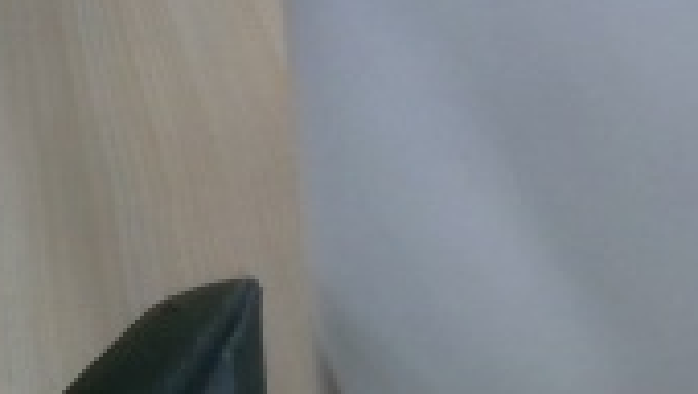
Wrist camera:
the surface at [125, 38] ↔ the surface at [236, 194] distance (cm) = 7
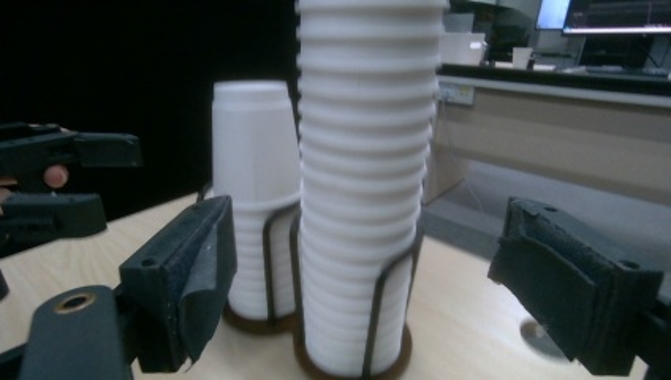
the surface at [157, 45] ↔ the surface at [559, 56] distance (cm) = 385
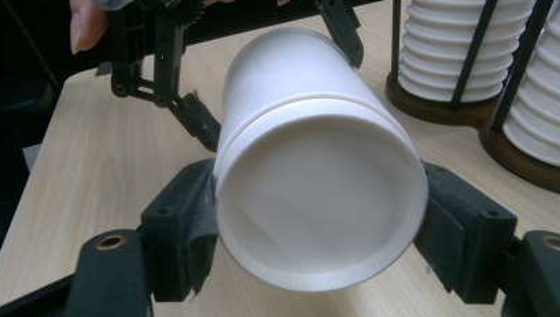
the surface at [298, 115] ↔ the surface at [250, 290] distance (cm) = 12
